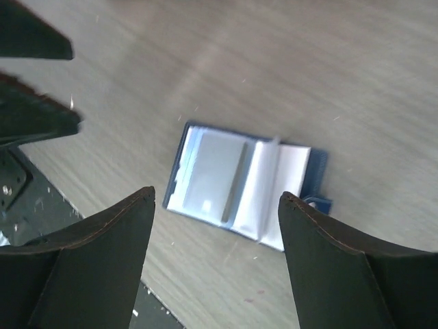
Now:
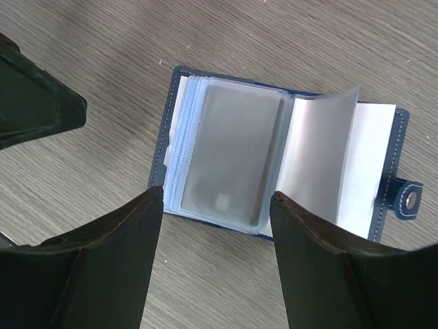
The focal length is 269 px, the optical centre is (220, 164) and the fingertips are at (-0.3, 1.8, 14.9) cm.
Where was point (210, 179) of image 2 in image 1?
[200, 191]
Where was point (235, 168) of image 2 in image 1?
[215, 184]
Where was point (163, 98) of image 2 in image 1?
[178, 140]
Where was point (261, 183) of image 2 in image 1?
[229, 195]
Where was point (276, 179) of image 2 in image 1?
[242, 193]
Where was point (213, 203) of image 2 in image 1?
[202, 206]
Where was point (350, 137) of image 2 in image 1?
[279, 167]
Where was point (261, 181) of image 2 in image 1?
[230, 193]
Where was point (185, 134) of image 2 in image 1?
[188, 162]
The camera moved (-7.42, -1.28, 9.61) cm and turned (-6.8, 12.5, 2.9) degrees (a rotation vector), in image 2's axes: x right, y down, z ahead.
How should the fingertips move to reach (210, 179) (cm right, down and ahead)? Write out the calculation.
Same point in image 1: (200, 191)
Lens distortion: small
With the camera's turn undone = (200, 191) rotated by (6.8, -12.5, -2.9) degrees = (140, 162)
Parallax in x = 140 - 210 = -70 px
Pixels from centre = 140 - 220 = -80 px
Depth = (focal length * move right - pixels from centre * move ahead) / parallax = (269 * (-7.42) - (-80) * 9.61) / (-70) = (-1995.98 - (-768.8)) / (-70) = -1227.18 / (-70) = 17.5 cm
Right of the camera = (x - centre x) * depth / focal length = (210 - 220) * 17.5 / 269 = -0.7 cm
Down from the camera = (y - centre y) * depth / focal length = (179 - 164) * 17.5 / 269 = 1.0 cm
From the fingertips = (right, down, depth) - fingertips = (-0.7, 1.0, 17.5) - (-0.3, 1.8, 14.9) = (-0.4, -0.8, 2.6) cm
Would closing now pinch that exact spot? no
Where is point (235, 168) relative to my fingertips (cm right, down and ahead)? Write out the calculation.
Same point in image 1: (215, 184)
Lens distortion: small
With the camera's turn undone = (215, 184) rotated by (6.8, -12.5, -2.9) degrees = (155, 154)
Parallax in x = 155 - 235 = -80 px
Pixels from centre = 155 - 220 = -65 px
Depth = (focal length * move right - pixels from centre * move ahead) / parallax = (269 * (-7.42) - (-65) * 9.61) / (-80) = (-1995.98 - (-624.65)) / (-80) = -1371.33 / (-80) = 17.1 cm
Right of the camera = (x - centre x) * depth / focal length = (235 - 220) * 17.1 / 269 = 1.0 cm
Down from the camera = (y - centre y) * depth / focal length = (168 - 164) * 17.1 / 269 = 0.3 cm
From the fingertips = (right, down, depth) - fingertips = (1.0, 0.3, 17.1) - (-0.3, 1.8, 14.9) = (1.3, -1.5, 2.2) cm
Would closing now pinch that exact spot? no
